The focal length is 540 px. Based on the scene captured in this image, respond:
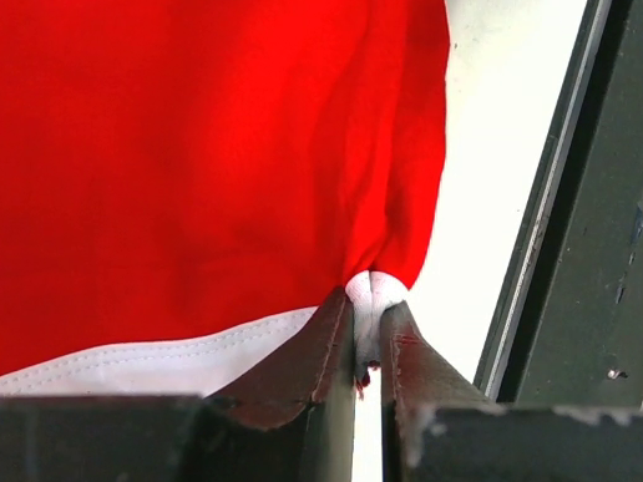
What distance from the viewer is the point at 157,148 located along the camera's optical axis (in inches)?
6.30

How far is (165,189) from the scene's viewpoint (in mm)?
163

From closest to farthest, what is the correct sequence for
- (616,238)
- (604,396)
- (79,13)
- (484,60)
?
(79,13), (484,60), (616,238), (604,396)

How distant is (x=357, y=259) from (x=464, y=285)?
0.088 metres

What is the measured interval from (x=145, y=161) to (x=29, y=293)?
0.047 m

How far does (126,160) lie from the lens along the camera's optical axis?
6.24 inches

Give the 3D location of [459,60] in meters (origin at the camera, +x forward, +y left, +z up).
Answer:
(0.202, -0.053, 0.069)

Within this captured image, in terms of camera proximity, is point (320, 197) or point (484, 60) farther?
point (484, 60)

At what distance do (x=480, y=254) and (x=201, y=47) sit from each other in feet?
0.466

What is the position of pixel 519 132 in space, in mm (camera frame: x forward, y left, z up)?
(227, -86, 47)

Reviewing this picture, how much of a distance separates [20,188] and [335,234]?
86mm

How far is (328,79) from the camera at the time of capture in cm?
17.1

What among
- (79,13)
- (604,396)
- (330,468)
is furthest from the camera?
(604,396)

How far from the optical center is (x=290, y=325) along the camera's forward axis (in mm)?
179

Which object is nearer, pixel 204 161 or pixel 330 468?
pixel 330 468

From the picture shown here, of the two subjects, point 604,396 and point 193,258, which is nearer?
point 193,258

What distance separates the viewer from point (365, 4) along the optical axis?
17.0 cm

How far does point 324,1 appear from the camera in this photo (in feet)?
0.543

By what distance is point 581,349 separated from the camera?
28.6cm

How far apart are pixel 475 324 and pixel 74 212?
0.168 meters

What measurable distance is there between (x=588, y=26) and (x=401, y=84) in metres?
0.125

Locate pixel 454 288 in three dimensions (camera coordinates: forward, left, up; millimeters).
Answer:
(229, -58, -21)

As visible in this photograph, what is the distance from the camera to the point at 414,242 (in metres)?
0.173
